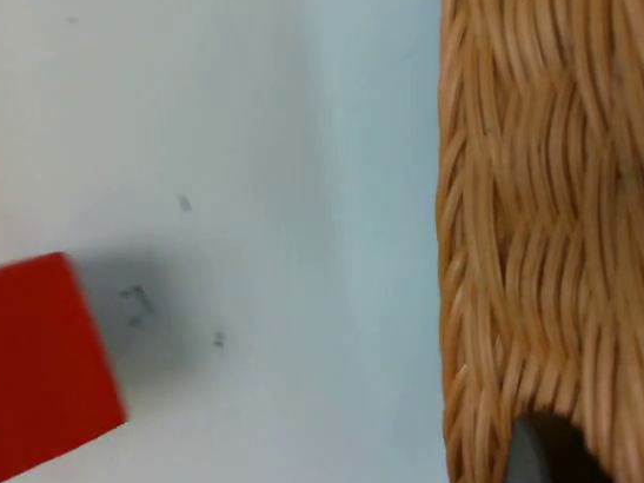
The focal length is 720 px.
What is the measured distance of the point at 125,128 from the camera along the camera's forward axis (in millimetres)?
275

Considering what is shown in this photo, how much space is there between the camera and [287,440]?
30.7 cm

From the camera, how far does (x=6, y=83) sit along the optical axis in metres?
0.25

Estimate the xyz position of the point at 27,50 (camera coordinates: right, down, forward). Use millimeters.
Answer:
(-102, -66, 254)

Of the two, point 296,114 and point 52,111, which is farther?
point 296,114

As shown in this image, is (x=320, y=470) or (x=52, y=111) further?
(x=320, y=470)

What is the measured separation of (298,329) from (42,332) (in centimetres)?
14.4

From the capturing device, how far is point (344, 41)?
1.222 ft

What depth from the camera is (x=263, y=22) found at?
1.093 ft

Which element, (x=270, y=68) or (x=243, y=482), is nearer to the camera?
(x=243, y=482)

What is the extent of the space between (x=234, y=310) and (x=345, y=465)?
0.09 metres

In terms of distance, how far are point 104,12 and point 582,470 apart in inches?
9.68

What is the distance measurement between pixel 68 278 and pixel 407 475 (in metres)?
0.22

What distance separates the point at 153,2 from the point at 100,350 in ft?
0.51

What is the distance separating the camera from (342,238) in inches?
13.69

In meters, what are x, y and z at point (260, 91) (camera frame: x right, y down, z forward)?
(-0.027, -0.067, 0.326)

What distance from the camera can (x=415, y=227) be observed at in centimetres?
38.9

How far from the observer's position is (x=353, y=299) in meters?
0.35

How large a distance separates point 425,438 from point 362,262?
0.10 meters

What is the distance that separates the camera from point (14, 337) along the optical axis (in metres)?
0.19

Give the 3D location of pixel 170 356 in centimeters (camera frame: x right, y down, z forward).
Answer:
(-5.7, 4.3, 27.4)
